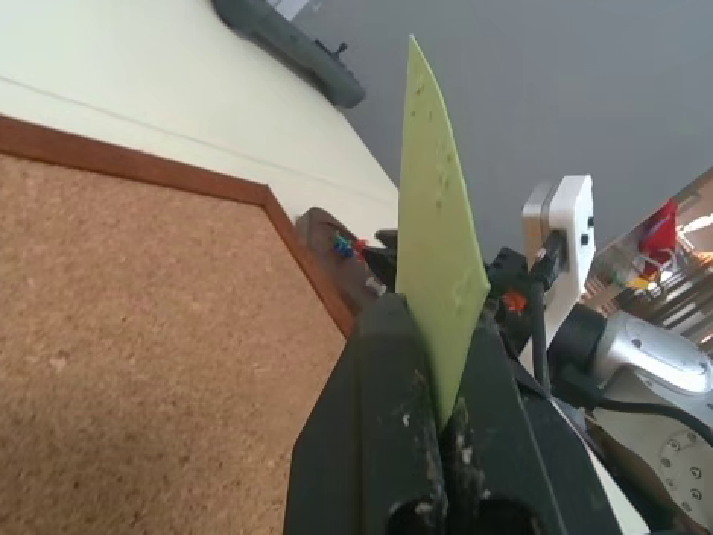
distance from camera to pixel x=160, y=283?
A: 13.1 centimetres B: 35.4 centimetres C: 21.6 centimetres
Answer: C
Distance from camera: which is greater, pixel x=336, y=278 or pixel x=253, y=291?
A: pixel x=336, y=278 B: pixel x=253, y=291
Answer: A
I need to know which is nearer the camera, pixel x=376, y=374 or pixel x=537, y=297.
A: pixel x=537, y=297 B: pixel x=376, y=374
Answer: B
Pixel x=2, y=286 is how far from the camera?
A: 16.2 centimetres B: 109.4 centimetres C: 30.6 centimetres D: 57.9 centimetres
Answer: A
